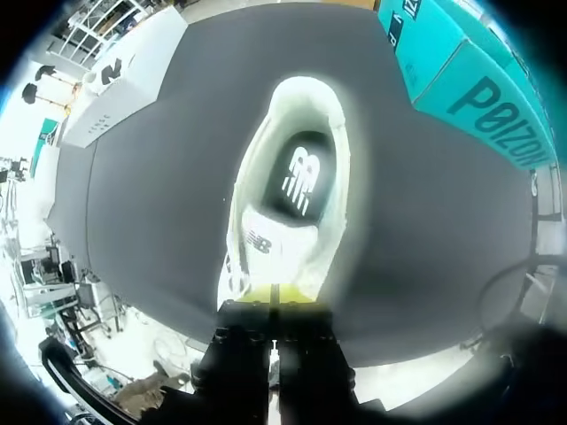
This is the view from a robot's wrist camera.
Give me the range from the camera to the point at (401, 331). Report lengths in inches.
About 7.1 in.
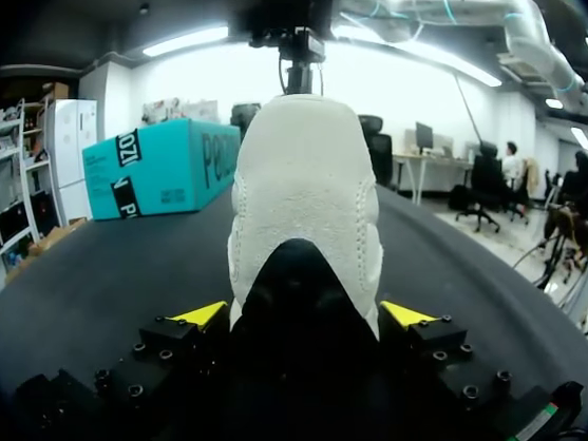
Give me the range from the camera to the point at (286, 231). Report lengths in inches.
About 3.4 in.
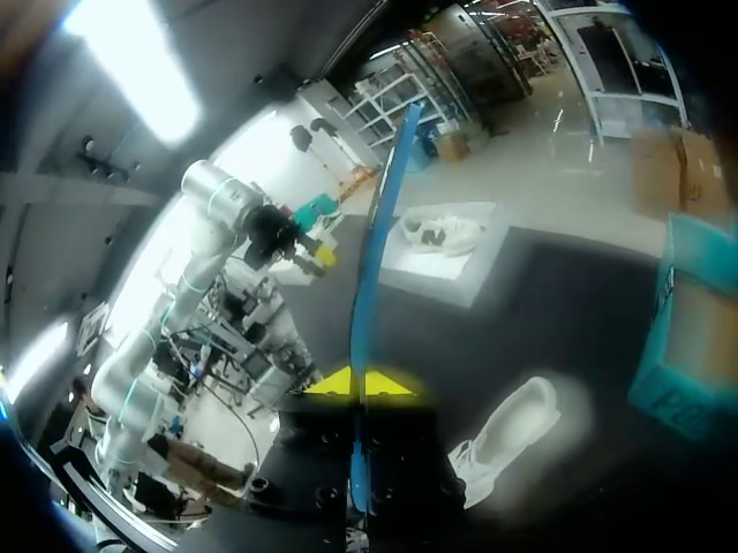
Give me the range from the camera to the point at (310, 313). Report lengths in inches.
About 41.3 in.
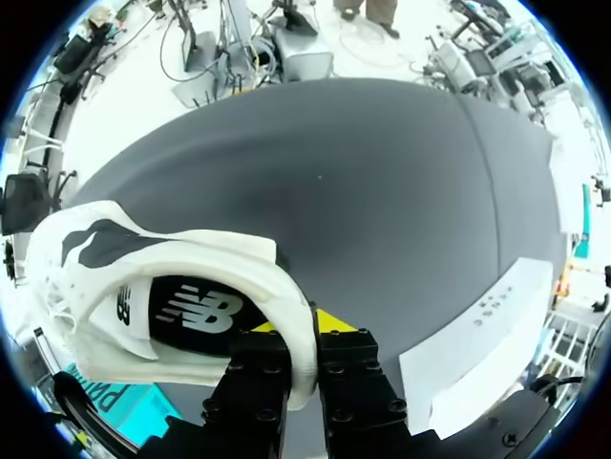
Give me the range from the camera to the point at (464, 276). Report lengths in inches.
About 9.6 in.
